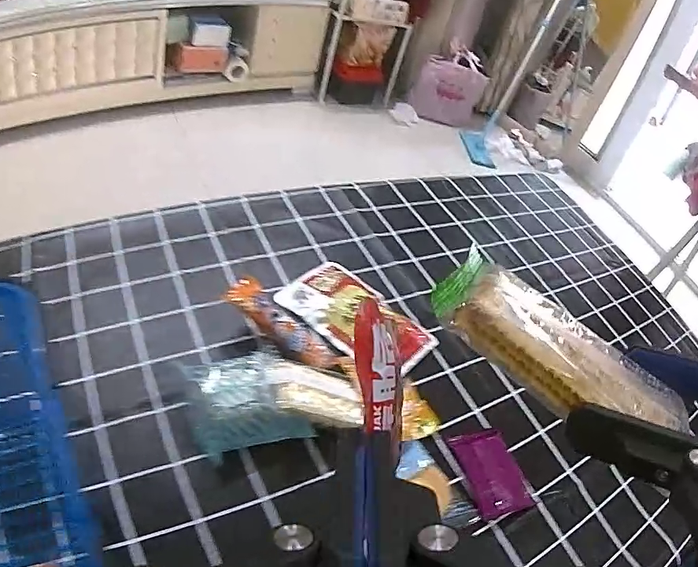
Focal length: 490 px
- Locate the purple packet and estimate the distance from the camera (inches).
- column 488, row 471, 13.8 in
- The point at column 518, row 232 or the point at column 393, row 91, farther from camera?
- the point at column 393, row 91
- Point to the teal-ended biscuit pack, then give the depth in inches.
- column 268, row 401, 12.5 in
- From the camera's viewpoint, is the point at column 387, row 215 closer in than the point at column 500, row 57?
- yes
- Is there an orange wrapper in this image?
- yes
